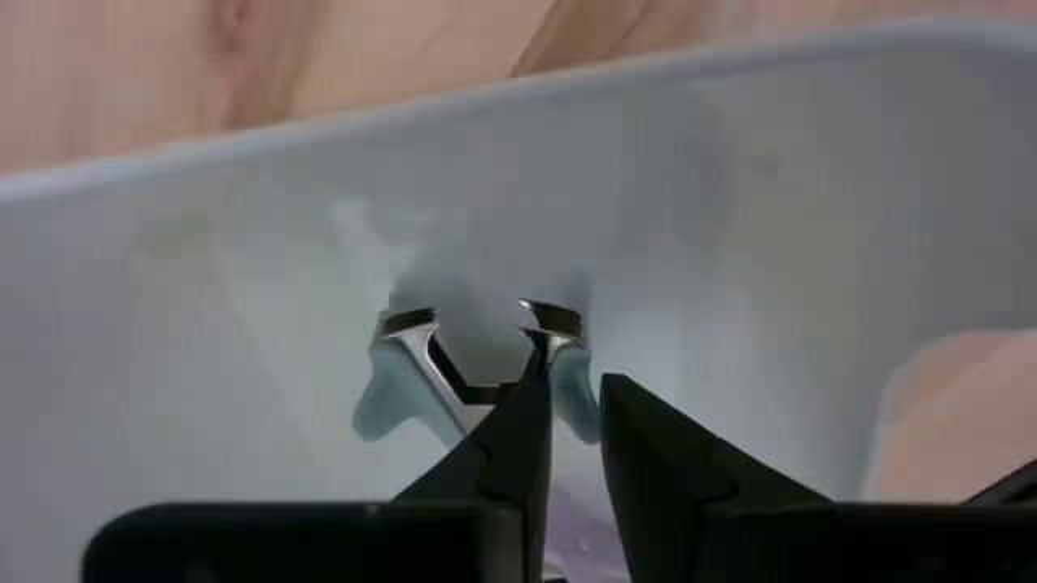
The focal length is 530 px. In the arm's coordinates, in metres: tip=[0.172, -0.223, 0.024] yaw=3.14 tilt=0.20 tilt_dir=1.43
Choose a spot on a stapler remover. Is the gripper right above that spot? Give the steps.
Stapler remover: pixel (399, 382)
Where the gripper would land: (567, 339)
Offset right in the picture ~ -0.041 m
Offset up in the picture ~ -0.013 m
Picture right, in the arm's axes = (cos(yaw), sin(yaw)) = (cos(3.14), sin(3.14)) = (-1.000, 0.002)
Picture up, in the arm's axes = (-sin(yaw), cos(yaw)) = (-0.002, -1.000)
Move = offset right * picture right + offset up * picture up = -0.041 * (-1.000, 0.002) + (-0.013) * (-0.002, -1.000) = (0.041, 0.013) m
Target = tip + move = (0.172, -0.223) + (0.041, 0.013) = (0.213, -0.210) m
Distance to move = sqrt(0.041**2 + 0.013**2) = 0.043 m
Lined up (within 0.02 m)? 0.043 >= 0.02, so no
